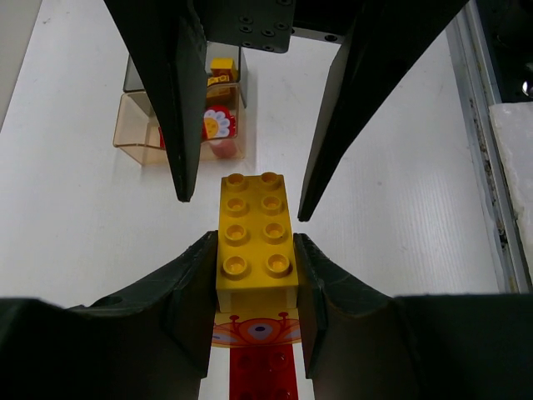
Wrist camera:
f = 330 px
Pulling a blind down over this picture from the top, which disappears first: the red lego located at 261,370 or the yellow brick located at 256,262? The yellow brick
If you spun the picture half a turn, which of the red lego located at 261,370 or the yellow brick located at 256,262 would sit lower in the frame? The yellow brick
